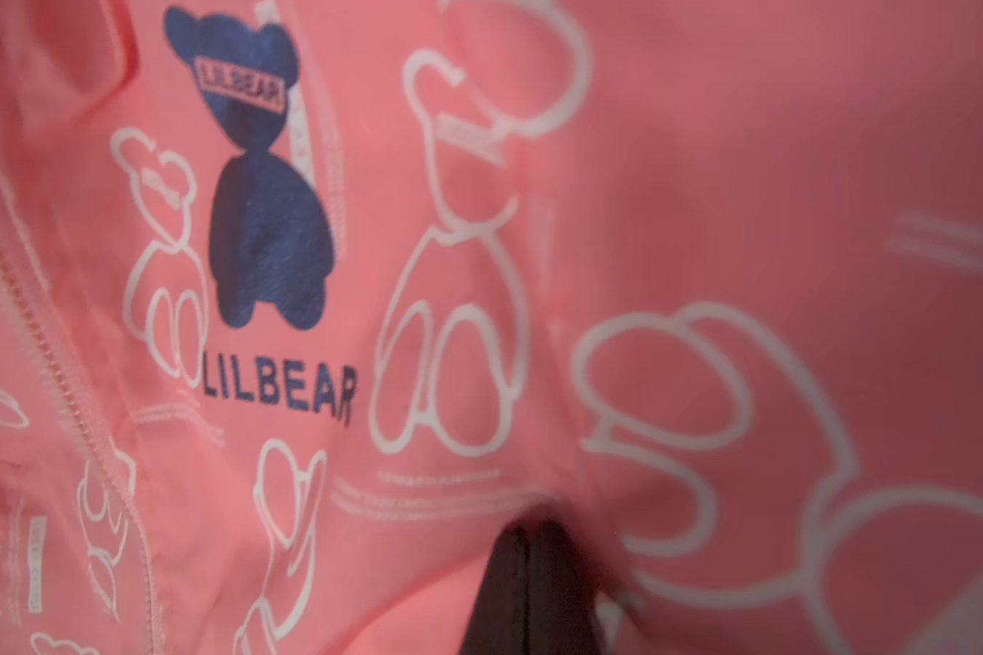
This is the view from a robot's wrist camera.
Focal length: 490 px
Query: Current distance from fingertips to the logo at [260, 172]?
Result: 3.7 inches
